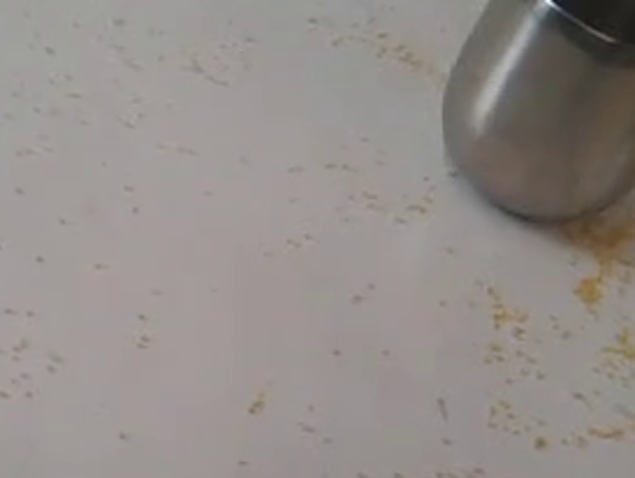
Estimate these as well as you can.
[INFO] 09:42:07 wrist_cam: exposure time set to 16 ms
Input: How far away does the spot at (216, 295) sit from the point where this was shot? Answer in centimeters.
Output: 31.7
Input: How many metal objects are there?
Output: Just one.
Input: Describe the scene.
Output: A rounded, brushed-metal object with a dark part at its top edge is at the upper right, on a pale surface. Small yellow-orange and brownish crumbs or grains are scattered widely over the surface, with denser clumps toward the right side.
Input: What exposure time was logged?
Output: 16 ms
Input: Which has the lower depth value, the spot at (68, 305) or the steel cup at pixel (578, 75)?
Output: spot at (68, 305)
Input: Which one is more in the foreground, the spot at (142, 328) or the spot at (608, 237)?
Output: spot at (142, 328)
